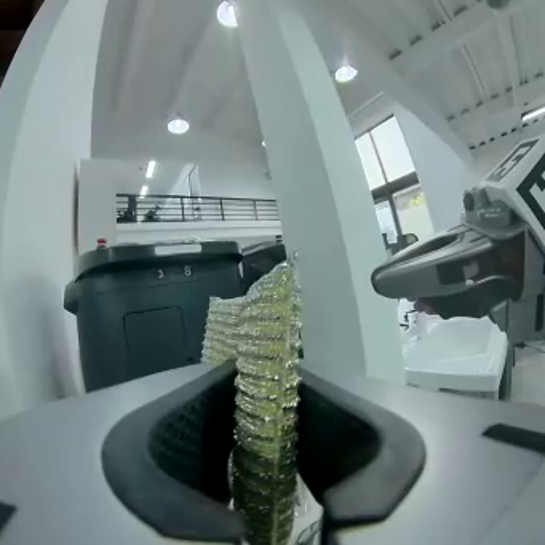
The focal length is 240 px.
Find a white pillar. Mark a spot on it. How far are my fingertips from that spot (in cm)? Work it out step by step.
Where the fingertips would meet: pixel (271, 353), depth: about 11.0 cm
White pillar: pixel (326, 210), depth: about 65.0 cm
Ahead = object depth - fingertip depth = 65.0 - 11.0 = 54.0 cm
Right of the fingertips: about 19.2 cm
Down from the fingertips: about -14.3 cm
Total distance = sqrt(ahead^2 + right^2 + down^2) = sqrt(54.0^2 + 19.2^2 + (-14.3)^2) = 59.1 cm
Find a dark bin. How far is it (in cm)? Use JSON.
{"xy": [138, 301], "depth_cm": 60.7}
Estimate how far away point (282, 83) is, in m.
0.768
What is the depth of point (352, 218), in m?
0.648
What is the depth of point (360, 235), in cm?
64.9
